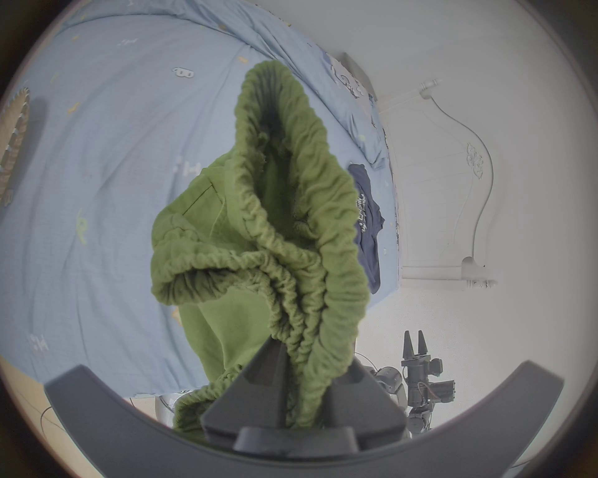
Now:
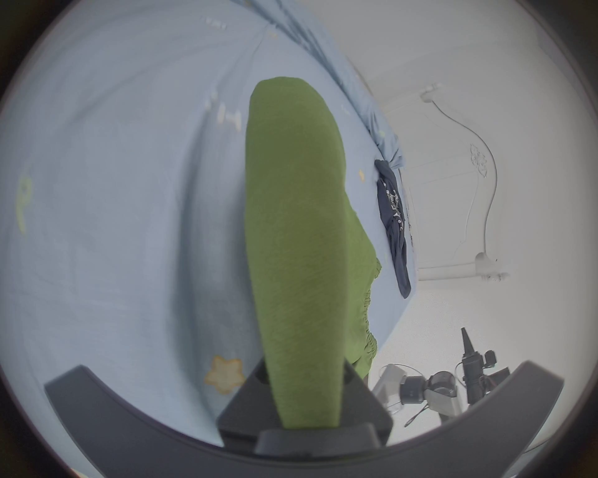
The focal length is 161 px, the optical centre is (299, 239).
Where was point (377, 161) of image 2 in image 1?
[351, 166]
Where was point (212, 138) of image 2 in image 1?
[181, 188]
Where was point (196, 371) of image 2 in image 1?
[171, 311]
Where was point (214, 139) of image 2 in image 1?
[182, 188]
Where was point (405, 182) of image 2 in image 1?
[397, 182]
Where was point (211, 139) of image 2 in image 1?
[180, 189]
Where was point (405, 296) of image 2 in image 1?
[373, 292]
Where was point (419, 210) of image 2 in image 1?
[409, 209]
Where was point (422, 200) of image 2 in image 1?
[412, 200]
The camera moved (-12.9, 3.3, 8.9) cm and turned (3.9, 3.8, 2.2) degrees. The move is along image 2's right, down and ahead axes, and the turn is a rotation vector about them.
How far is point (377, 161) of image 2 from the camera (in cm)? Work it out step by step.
Match in image 1: (351, 166)
Lens distortion: too large to triangulate
Estimated depth ≈ 48.1 cm
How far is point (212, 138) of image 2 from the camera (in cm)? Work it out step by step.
Match in image 1: (181, 188)
Lens distortion: too large to triangulate
Estimated depth ≈ 12.3 cm
